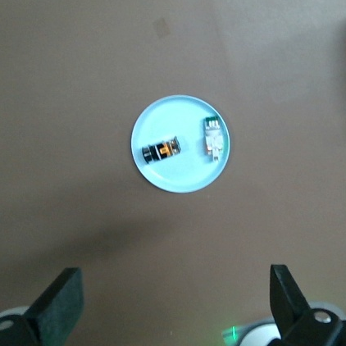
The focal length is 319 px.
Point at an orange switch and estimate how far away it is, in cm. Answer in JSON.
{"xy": [162, 151], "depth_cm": 59.7}
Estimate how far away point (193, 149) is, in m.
0.614
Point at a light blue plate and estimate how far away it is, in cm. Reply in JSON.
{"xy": [180, 183], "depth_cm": 62.4}
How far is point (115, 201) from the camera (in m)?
0.635
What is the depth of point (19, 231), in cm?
64.6
